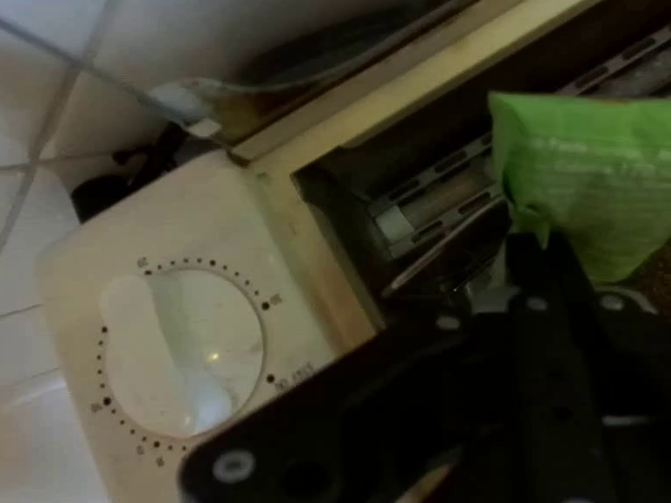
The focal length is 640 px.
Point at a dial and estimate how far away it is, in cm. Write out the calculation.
Position in the image: (183, 354)
Edges: (176, 269), (192, 435)
Span in pixels = √((192 − 176)² + (435 − 269)²) = 167 px
True span ≈ 4.1 cm
Depth = focal length × true span / span in pixels = 640 × 4.1 / 167 = 15.7 cm
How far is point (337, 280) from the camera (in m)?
0.166
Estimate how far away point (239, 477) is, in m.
0.084
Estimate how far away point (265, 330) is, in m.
0.160
